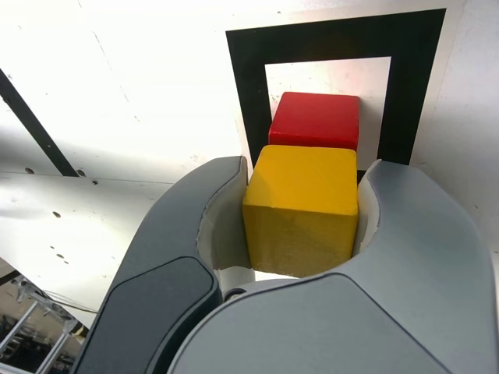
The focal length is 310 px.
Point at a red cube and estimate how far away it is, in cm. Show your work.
Position in the image: (316, 120)
Edge pixels: (274, 117), (359, 123)
Size in the image = √((359 − 274)² + (123 − 117)²) = 85 px
Actual size ≈ 4.0 cm
Distance from the camera = focal length × actual size ÷ size in the image = 310 × 4.0 ÷ 85 = 14.6 cm
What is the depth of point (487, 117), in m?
0.148
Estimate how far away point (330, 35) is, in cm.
14.1
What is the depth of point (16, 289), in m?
2.854
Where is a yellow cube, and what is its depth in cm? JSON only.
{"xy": [302, 207], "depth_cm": 9.9}
